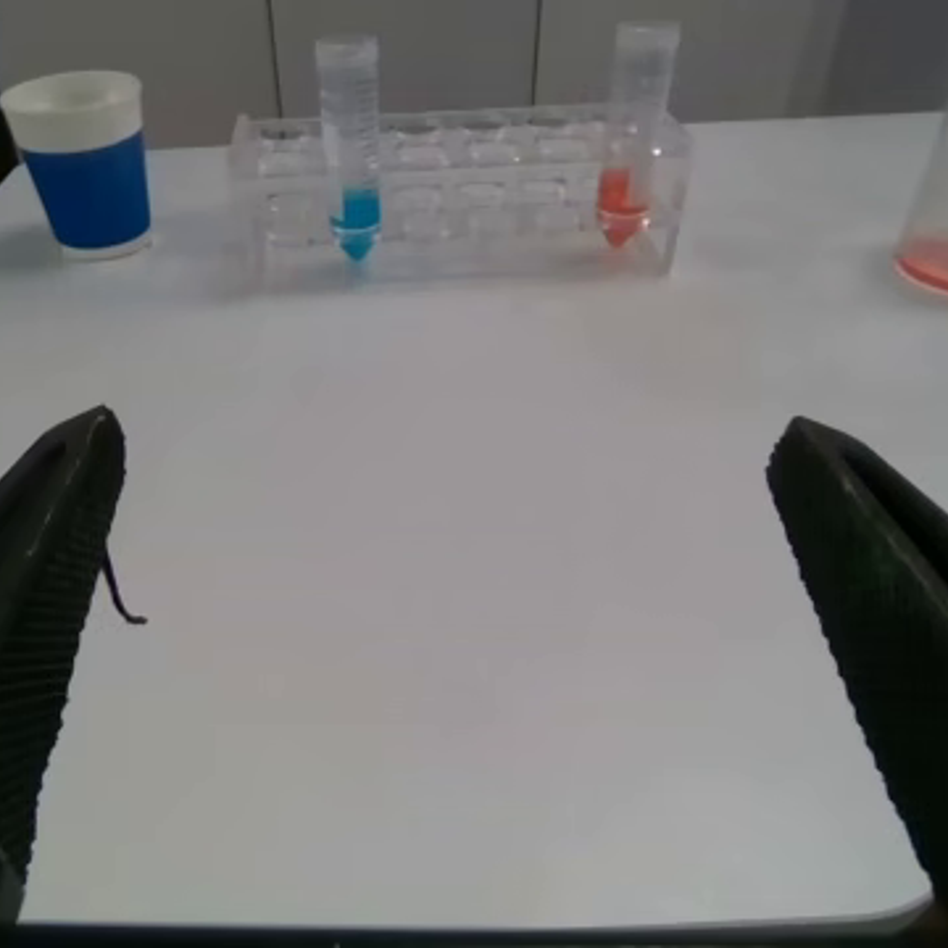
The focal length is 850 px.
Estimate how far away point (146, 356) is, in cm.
42.6
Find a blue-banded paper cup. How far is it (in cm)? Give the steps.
Location: (75, 109)
Opposite edges: (69, 75), (81, 256)
Size in the image = sqrt((81 - 69)**2 + (256 - 75)**2) = 181 px
True size ~ 10.4 cm
Depth = focal length * true size / size in the image = 850 * 10.4 / 181 = 48.8 cm
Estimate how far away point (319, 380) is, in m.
0.41
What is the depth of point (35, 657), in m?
0.09
